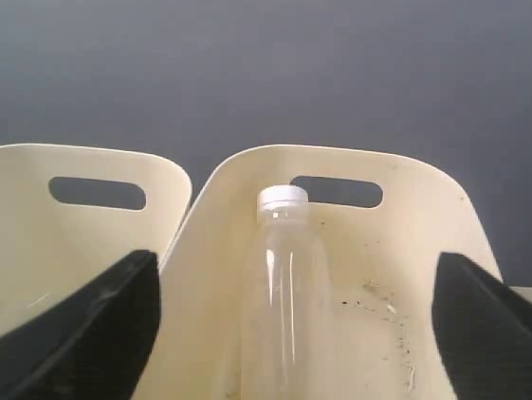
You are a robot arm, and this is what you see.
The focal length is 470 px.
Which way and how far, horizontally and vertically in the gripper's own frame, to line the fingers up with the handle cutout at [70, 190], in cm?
left by 19.2 / down by 9.2
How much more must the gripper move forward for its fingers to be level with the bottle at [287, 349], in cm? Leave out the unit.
19.2
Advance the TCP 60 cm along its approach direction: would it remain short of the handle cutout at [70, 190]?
Nope.
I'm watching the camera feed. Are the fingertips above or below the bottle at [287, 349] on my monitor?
Above.
